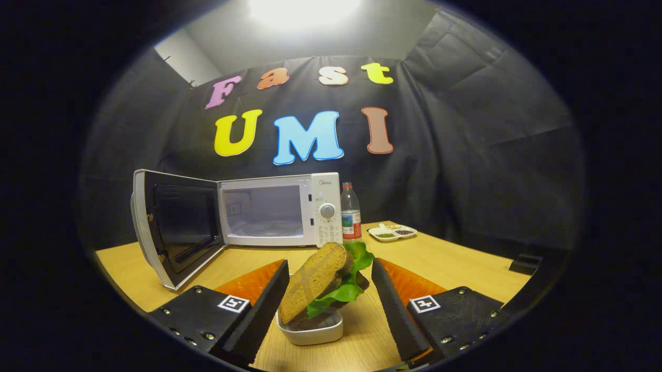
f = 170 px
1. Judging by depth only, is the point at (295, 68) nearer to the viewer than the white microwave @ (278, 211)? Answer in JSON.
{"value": false}
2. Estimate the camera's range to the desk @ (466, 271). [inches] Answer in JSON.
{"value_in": 8.7}
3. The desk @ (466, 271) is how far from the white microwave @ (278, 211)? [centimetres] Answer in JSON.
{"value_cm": 68.8}
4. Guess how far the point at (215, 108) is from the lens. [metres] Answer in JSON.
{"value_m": 0.847}
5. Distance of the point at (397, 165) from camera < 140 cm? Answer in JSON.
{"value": true}
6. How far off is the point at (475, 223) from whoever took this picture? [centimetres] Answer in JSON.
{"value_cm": 52.4}
